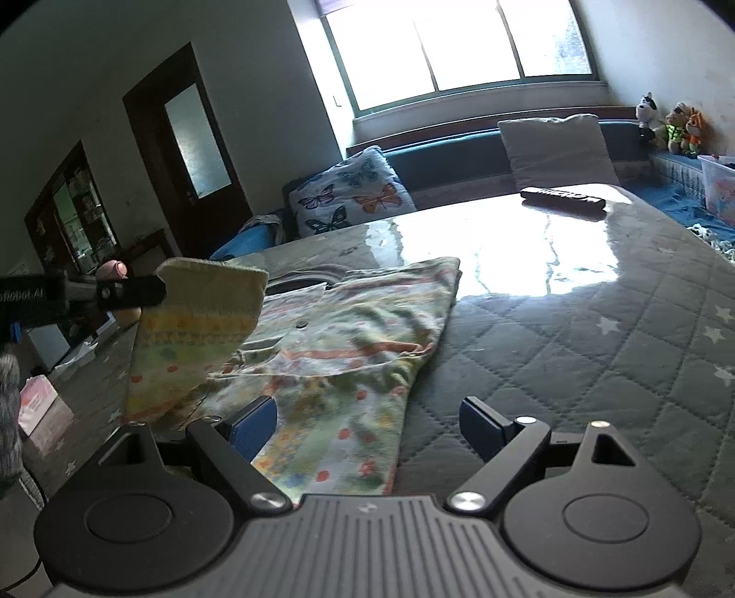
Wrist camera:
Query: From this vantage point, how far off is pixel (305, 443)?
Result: I'd estimate 21.4 centimetres.
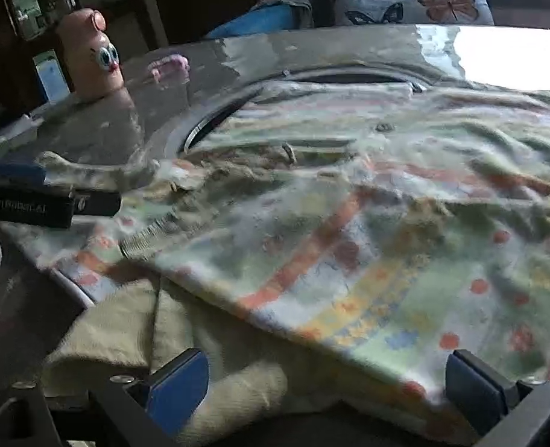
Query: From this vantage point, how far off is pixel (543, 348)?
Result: I'd estimate 14.3 centimetres.
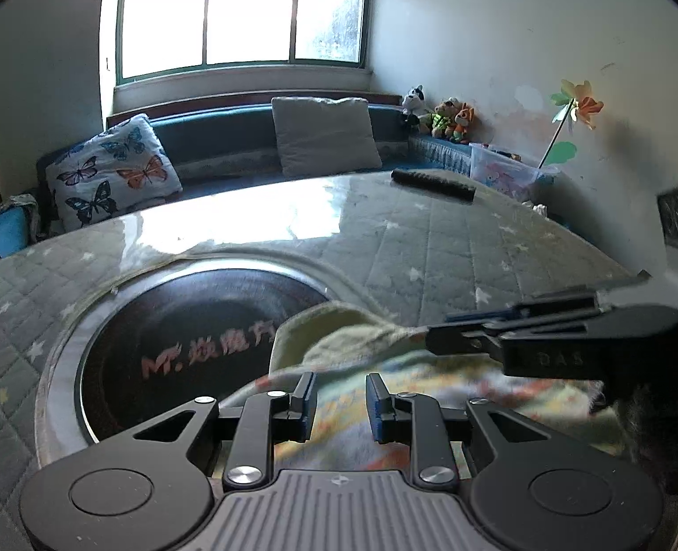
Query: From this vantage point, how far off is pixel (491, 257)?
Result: I'd estimate 37.5 centimetres.
